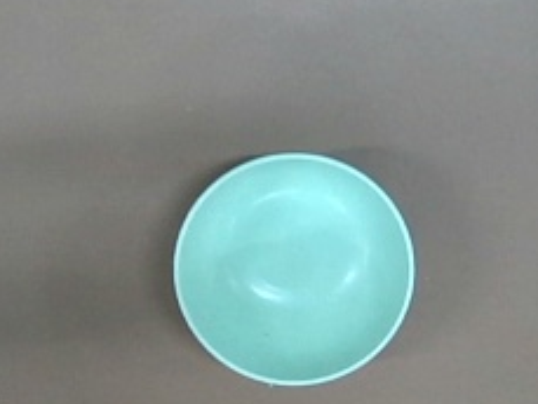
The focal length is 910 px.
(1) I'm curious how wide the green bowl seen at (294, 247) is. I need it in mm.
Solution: 136mm.
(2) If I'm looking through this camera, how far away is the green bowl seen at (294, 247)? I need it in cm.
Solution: 55cm.
